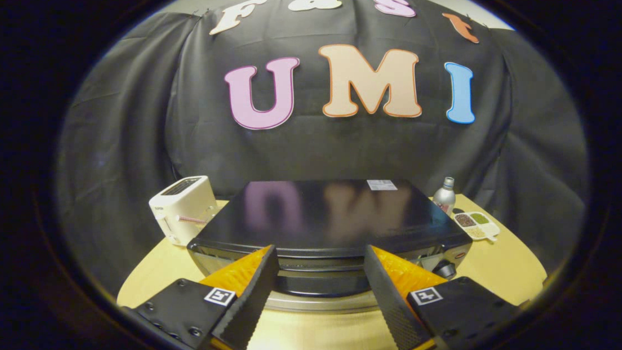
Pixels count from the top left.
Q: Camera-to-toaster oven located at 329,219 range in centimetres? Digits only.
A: 20.4
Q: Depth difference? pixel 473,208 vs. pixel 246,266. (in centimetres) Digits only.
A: 35.4
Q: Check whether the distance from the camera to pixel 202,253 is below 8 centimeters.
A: no
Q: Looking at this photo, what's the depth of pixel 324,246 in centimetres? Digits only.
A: 15.9
